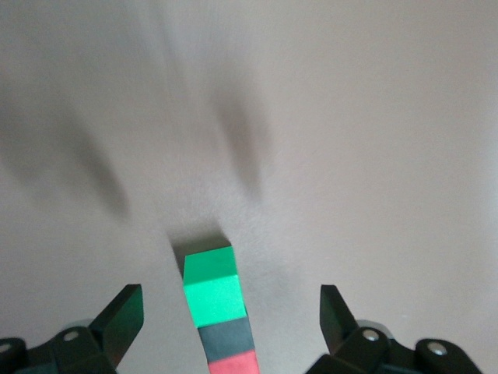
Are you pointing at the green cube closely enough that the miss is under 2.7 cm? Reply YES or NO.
YES
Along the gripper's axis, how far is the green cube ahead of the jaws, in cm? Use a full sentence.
The forward distance from the fingertips along the gripper's axis to the green cube is 1.8 cm.
